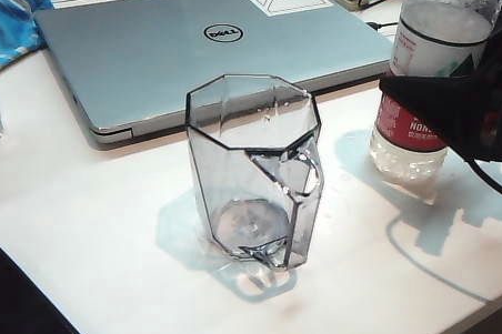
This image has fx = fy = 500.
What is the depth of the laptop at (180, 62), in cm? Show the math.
Actual span ≈ 32.2 cm
Edges: (65, 78), (382, 36)
Span in pixels = √((382 − 65)² + (78 − 36)²) = 320 px
Distance = focal length × actual span ÷ span in pixels = 500 × 32.2 ÷ 320 = 50.3 cm
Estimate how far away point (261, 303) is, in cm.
31.7
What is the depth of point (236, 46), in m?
0.507
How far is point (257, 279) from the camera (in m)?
0.331
